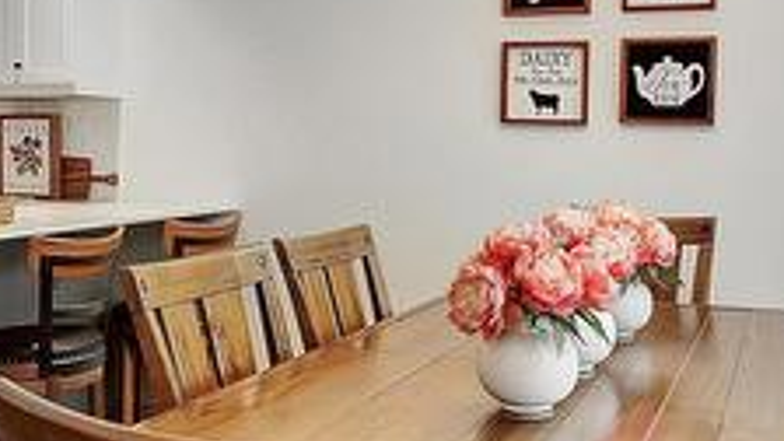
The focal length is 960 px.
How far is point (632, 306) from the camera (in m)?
2.05
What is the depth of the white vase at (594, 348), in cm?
163.7
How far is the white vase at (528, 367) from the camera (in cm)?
147.5
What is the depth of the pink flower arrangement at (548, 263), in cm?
145.1
